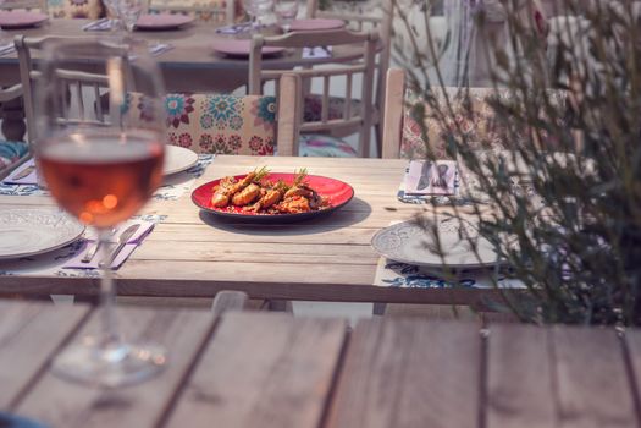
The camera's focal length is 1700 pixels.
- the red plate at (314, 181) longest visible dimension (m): 0.29
